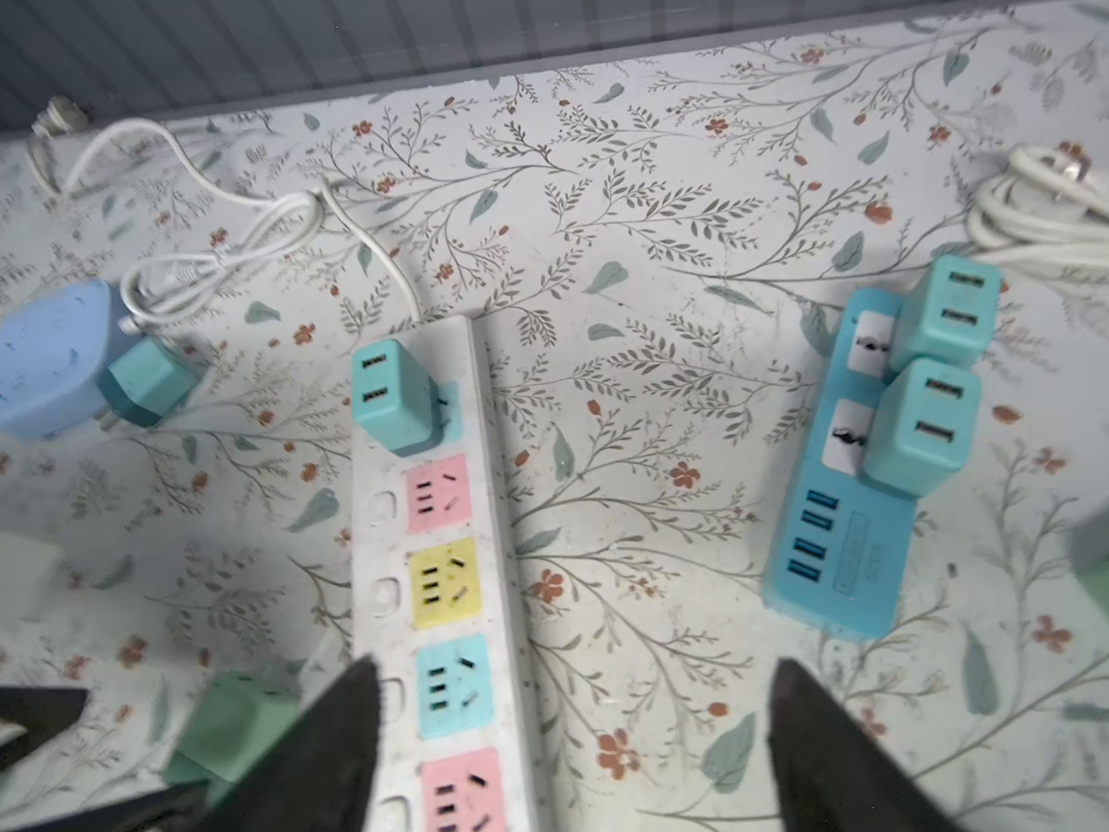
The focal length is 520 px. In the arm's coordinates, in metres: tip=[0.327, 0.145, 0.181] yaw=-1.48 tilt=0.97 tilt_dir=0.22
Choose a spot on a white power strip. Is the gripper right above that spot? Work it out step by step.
White power strip: at (458, 801)
Spot straight below the gripper: (640, 684)
Gap right in the image ≈ -0.075 m
Gap up in the image ≈ -0.038 m
Image right, in the arm's axes = (cos(yaw), sin(yaw)) = (cos(-1.48), sin(-1.48)) = (0.091, -0.996)
Image up, in the arm's axes = (-sin(yaw), cos(yaw)) = (0.996, 0.091)
Move = gap right × image right + gap up × image up = -0.075 × (0.091, -0.996) + (-0.038) × (0.996, 0.091) = (-0.045, 0.071) m
Goal = tip + move = (0.327, 0.145) + (-0.045, 0.071) = (0.282, 0.216) m
Distance to move = √((-0.045)² + 0.071²) = 0.084 m
Lined up (within 0.02 m)? 0.084 ≥ 0.02, so no
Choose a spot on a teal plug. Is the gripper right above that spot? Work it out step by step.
Teal plug: at (921, 428)
Spot straight below the gripper: (640, 684)
Gap right in the image ≈ 0.117 m
Gap up in the image ≈ 0.079 m
Image right, in the arm's axes = (cos(yaw), sin(yaw)) = (cos(-1.48), sin(-1.48)) = (0.091, -0.996)
Image up, in the arm's axes = (-sin(yaw), cos(yaw)) = (0.996, 0.091)
Move = gap right × image right + gap up × image up = 0.117 × (0.091, -0.996) + 0.079 × (0.996, 0.091) = (0.089, -0.109) m
Goal = tip + move = (0.327, 0.145) + (0.089, -0.109) = (0.416, 0.036) m
Distance to move = √(0.089² + (-0.109)²) = 0.141 m
Lined up (within 0.02 m)? 0.141 ≥ 0.02, so no
